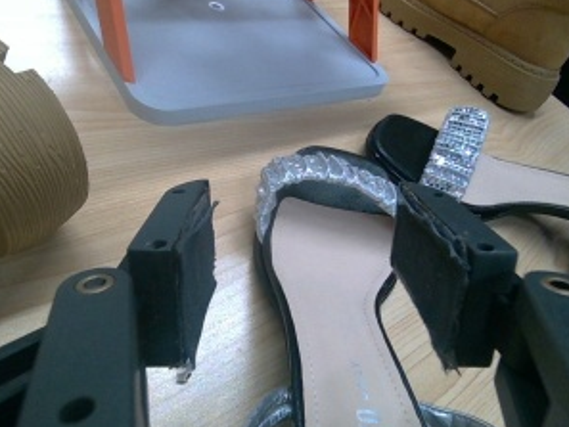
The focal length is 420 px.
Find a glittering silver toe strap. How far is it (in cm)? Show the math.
Position in the image: (462, 134)
Edge pixels: (435, 140), (476, 157)
Apparent span = sqrt((476 - 435)**2 + (157 - 140)**2) = 44 px
Real span ~ 3.0 cm
Distance from the camera = focal length * real span / apparent span = 420 * 3.0 / 44 = 28.6 cm
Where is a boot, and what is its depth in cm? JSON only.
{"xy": [510, 31], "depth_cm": 42.1}
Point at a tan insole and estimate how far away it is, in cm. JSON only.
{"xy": [330, 242], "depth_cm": 23.2}
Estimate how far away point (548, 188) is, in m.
0.312
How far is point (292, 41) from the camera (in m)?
0.375
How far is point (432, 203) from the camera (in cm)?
9.7
